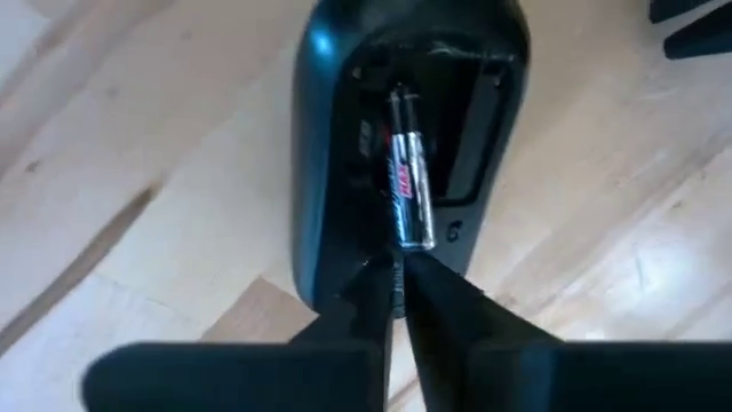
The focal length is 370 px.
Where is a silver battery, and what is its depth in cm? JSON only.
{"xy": [410, 198], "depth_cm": 10.0}
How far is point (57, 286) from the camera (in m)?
0.115
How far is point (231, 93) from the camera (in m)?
0.105
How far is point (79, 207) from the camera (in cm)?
10.7
